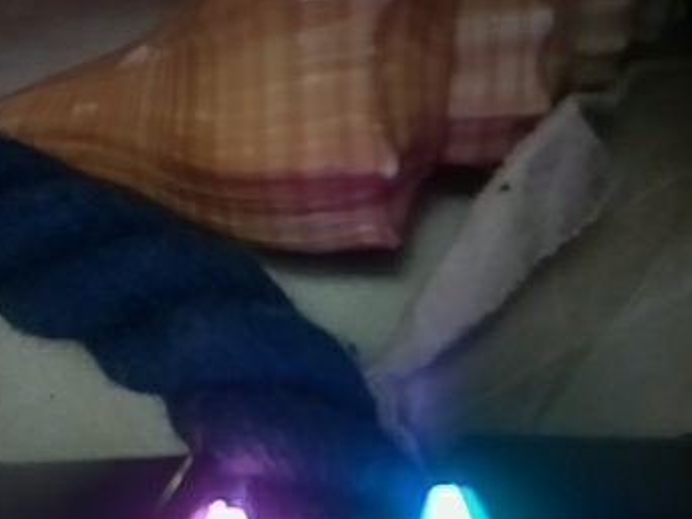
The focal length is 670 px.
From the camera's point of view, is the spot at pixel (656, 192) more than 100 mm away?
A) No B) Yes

A) No

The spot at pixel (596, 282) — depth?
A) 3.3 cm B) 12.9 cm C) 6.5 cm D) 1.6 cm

C) 6.5 cm

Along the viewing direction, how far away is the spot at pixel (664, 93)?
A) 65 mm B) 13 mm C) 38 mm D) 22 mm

A) 65 mm

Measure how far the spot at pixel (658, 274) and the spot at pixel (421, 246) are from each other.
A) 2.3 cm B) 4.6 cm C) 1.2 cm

A) 2.3 cm

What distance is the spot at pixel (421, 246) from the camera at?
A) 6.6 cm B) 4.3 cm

A) 6.6 cm

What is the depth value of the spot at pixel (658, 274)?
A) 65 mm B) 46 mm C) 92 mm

A) 65 mm

